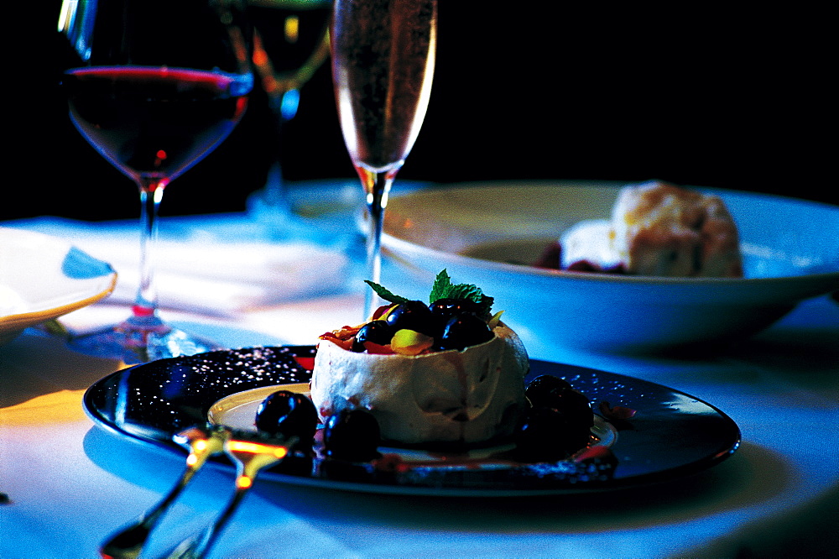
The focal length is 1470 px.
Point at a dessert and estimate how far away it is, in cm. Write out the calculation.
Position in the image: (426, 369)
Endpoints: (314, 368), (527, 371)
Apparent size = sqrt((527 - 314)**2 + (371 - 368)**2) = 213 px
Actual size ~ 8.7 cm
Depth = focal length * actual size / apparent size = 1470 * 8.7 / 213 = 60.0 cm
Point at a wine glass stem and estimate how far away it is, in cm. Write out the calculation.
Position in the image: (374, 226)
Endpoints: (369, 316), (377, 170)
Apparent size = sqrt((377 - 369)**2 + (316 - 170)**2) = 146 px
Actual size ~ 7.6 cm
Depth = focal length * actual size / apparent size = 1470 * 7.6 / 146 = 76.5 cm
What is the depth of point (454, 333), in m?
0.595
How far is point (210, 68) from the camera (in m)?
0.774
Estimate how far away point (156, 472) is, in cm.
57.4
